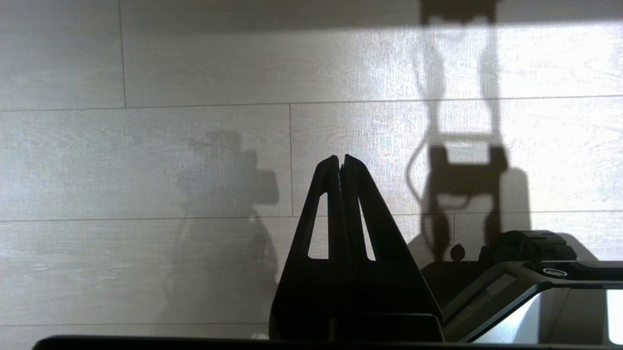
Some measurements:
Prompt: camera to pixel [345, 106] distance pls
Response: 53.8 centimeters

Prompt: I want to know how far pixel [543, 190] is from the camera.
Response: 54.0 centimeters

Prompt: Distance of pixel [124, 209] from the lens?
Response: 56.5 centimeters

